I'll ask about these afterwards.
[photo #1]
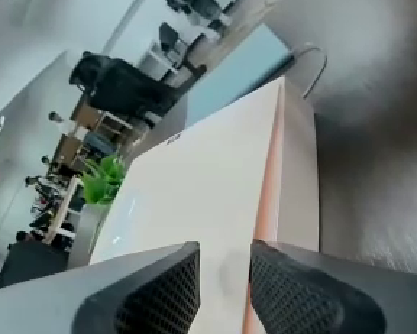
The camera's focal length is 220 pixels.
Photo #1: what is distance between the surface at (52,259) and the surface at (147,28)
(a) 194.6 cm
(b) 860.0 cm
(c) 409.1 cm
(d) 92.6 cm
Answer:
c
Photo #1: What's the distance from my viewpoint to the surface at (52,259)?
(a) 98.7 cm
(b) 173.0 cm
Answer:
a
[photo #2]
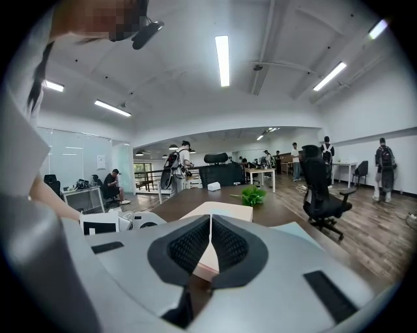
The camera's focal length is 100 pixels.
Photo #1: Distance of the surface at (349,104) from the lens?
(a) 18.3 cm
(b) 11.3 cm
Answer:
a
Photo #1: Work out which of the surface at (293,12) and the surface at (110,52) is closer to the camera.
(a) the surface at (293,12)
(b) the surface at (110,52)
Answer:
a
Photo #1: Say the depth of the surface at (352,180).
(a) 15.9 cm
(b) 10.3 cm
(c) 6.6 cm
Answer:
a
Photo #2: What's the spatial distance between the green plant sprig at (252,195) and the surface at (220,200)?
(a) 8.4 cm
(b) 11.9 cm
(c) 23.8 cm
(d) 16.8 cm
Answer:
c
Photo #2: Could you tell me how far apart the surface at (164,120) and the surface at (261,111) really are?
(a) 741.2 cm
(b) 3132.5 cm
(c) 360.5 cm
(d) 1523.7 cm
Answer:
c
